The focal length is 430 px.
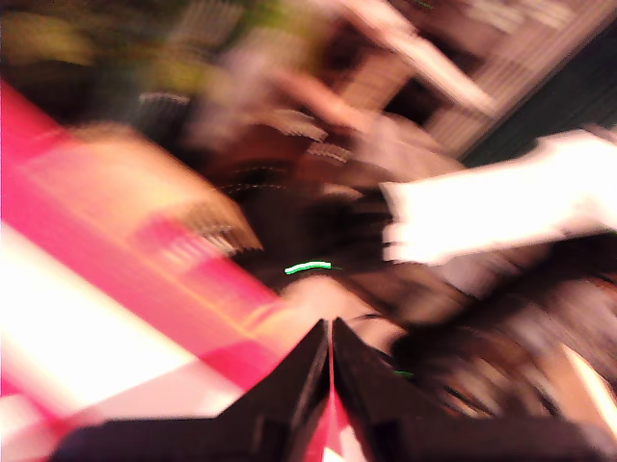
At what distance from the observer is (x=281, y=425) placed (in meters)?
0.071

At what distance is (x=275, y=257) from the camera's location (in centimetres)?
35.4

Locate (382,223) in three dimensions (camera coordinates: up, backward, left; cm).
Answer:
(1.3, -34.6, -5.0)

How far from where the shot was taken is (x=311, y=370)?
98 mm

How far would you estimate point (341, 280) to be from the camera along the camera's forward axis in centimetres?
35.8

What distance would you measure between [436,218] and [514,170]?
77 millimetres

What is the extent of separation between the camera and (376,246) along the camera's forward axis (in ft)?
1.145

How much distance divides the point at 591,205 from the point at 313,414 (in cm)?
38.4

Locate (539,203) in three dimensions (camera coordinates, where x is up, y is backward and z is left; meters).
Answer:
(0.032, -0.378, -0.190)

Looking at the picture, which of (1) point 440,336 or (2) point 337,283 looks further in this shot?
(1) point 440,336

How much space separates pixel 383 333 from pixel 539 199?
228 millimetres

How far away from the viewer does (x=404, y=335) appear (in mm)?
508

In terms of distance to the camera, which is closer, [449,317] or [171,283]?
[171,283]

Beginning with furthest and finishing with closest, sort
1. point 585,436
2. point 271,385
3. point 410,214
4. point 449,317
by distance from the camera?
1. point 449,317
2. point 410,214
3. point 271,385
4. point 585,436

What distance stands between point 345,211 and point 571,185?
194mm

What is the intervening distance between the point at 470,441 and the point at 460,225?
32.9 centimetres

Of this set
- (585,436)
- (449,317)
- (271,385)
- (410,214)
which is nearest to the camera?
(585,436)

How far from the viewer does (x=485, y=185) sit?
1.195ft

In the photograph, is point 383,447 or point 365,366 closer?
point 383,447

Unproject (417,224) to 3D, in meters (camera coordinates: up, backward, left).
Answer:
(0.012, -0.355, -0.080)

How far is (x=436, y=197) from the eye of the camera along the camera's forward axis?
36.2 cm

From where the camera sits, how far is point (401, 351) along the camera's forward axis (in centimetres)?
50.3

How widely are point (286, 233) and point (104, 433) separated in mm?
310
